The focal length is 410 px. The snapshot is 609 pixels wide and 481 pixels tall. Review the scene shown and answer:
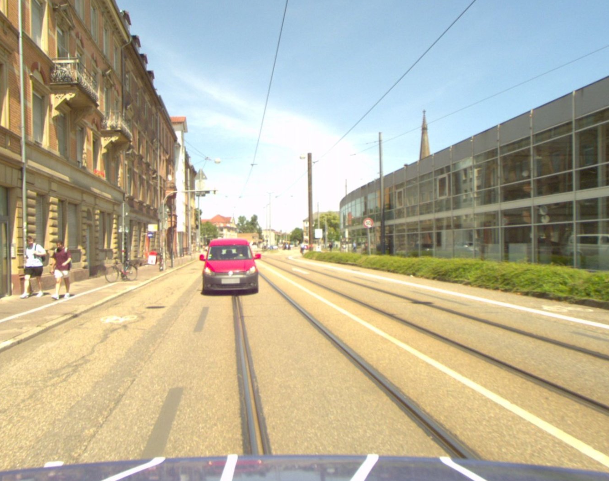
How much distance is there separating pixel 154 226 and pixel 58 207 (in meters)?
16.6

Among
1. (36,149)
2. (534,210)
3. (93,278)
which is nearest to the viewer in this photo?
(36,149)

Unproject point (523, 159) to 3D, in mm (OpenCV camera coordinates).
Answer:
(11364, -4347, 24885)

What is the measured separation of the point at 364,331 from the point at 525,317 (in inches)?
160

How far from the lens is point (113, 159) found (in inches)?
868

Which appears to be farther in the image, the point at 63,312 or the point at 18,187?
the point at 18,187

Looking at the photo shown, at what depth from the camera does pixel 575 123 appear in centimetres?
1795

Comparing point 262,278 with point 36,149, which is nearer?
point 36,149

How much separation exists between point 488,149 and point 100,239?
807 inches

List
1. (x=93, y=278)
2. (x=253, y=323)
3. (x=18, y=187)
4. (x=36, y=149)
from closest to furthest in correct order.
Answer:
(x=253, y=323) → (x=18, y=187) → (x=36, y=149) → (x=93, y=278)

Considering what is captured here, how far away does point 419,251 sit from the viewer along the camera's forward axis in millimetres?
34697

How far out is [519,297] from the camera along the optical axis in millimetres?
12853

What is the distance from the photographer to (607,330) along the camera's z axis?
8630 millimetres

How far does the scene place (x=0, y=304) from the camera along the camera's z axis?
10.4 m

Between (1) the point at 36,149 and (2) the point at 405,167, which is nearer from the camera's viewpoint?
(1) the point at 36,149

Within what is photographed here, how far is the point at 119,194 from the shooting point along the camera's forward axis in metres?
23.3

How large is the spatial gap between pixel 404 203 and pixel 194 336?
1100 inches

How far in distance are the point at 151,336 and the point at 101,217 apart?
15.7m

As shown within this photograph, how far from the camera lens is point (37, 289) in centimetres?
1135

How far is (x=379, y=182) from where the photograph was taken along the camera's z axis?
126 feet

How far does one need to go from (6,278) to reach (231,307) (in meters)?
6.86

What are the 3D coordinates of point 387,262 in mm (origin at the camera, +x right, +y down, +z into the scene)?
(4187, 1230, 23559)

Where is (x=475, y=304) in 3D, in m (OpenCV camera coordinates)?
(4.30, 1.68, 11.79)
